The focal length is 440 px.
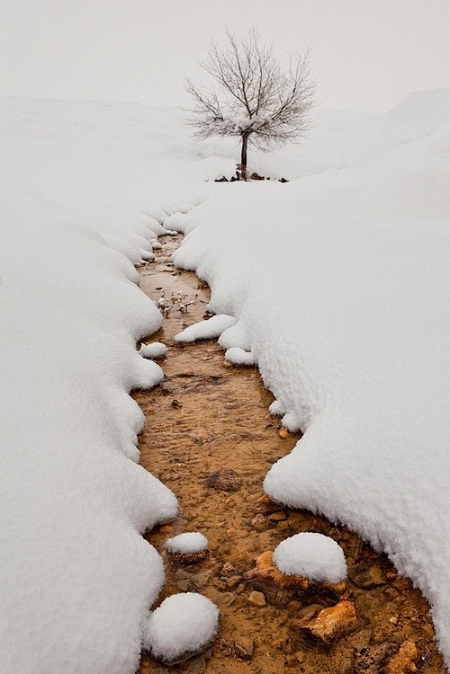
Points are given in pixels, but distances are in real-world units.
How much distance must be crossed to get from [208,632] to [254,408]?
156 centimetres

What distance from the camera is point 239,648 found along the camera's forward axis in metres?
1.55

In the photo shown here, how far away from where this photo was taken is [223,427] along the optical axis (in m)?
2.82

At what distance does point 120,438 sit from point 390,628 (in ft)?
5.16

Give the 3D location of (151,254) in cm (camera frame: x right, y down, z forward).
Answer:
(-117, -131, 694)

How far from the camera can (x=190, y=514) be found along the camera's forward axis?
2156 millimetres

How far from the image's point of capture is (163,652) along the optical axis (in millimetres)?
1501

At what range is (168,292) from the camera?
17.6 ft

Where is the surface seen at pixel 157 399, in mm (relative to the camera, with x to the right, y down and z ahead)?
(-491, 452, 3154)

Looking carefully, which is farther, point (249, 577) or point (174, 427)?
point (174, 427)

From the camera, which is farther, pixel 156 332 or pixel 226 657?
pixel 156 332

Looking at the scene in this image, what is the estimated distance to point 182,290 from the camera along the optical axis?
17.8 feet

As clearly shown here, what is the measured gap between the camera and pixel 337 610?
64.1 inches

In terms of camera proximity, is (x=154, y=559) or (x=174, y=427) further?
(x=174, y=427)

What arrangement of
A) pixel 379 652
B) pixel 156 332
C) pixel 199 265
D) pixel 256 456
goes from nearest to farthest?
1. pixel 379 652
2. pixel 256 456
3. pixel 156 332
4. pixel 199 265

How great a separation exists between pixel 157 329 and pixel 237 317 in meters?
0.80

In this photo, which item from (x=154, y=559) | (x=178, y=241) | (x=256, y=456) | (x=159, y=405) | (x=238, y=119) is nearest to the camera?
(x=154, y=559)

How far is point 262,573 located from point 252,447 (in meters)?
0.87

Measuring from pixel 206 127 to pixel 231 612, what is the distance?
18517 mm

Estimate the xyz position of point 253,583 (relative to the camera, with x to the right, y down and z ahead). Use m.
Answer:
(0.12, 1.01, 1.78)

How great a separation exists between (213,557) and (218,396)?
1359 mm

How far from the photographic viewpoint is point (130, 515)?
1.95 m

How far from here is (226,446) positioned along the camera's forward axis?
8.66ft
